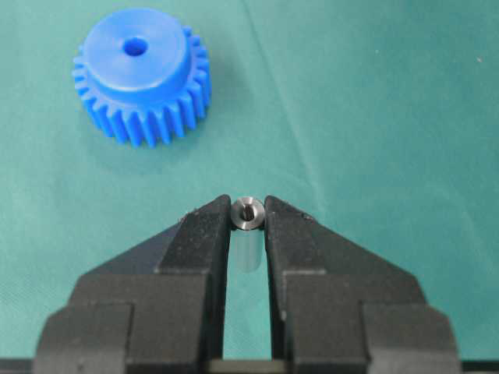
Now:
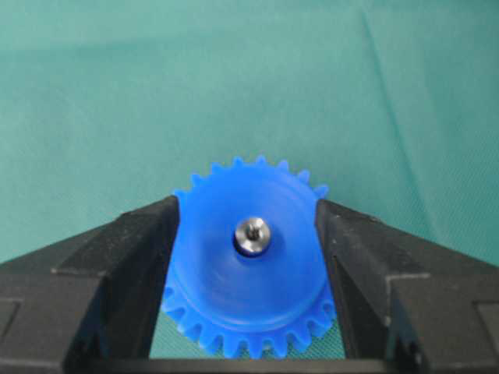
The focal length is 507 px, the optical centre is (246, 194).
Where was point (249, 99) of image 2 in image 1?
out of view
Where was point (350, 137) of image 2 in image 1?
[216, 13]
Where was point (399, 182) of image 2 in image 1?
[249, 38]
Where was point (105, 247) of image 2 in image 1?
on the gripper
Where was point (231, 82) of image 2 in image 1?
out of view
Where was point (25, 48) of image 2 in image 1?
out of view
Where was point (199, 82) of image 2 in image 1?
out of view
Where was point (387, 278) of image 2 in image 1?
on the gripper
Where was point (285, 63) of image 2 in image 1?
out of view
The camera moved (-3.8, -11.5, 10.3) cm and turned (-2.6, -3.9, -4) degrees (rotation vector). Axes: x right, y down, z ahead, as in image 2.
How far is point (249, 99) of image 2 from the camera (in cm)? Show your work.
In image 1: out of view, so can't triangulate
Estimated depth ~ 25.3 cm
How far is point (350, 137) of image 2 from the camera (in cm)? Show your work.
In image 1: (216, 13)
Lens distortion: small
Corrected for the turn = (216, 13) rotated by (2.6, 3.9, 4) degrees = (264, -14)
Parallax in y = -14 - 137 = -151 px
Pixels from centre = -14 - 194 = -208 px
Depth = (focal length * move down - pixels from centre * move ahead) / parallax = (507 * (-11.5) - (-208) * 10.3) / (-151) = (-5830.5 - (-2142.4)) / (-151) = -3688.1 / (-151) = 24.4 cm
